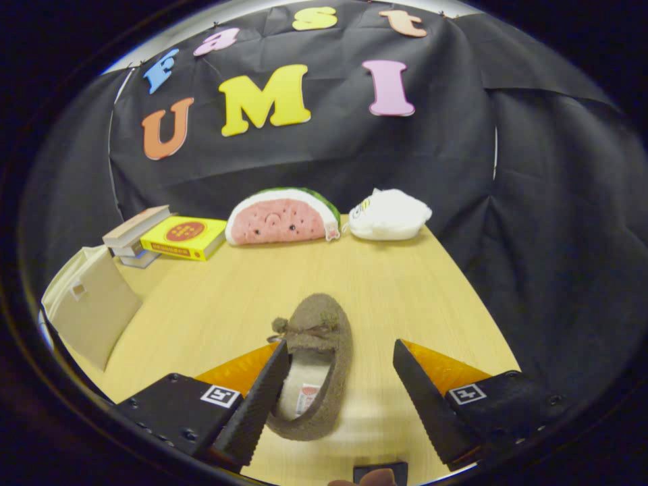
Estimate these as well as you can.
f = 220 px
1. Which way should a wrist camera swing, left or right, to re-center its view from the watermelon-slice plush at x=287, y=213 to the white plush at x=389, y=217?
right
2. If a scanner bar swept this photo starting at its right side, which would it pass over sooner, the watermelon-slice plush at x=287, y=213 or the white plush at x=389, y=217?
the white plush
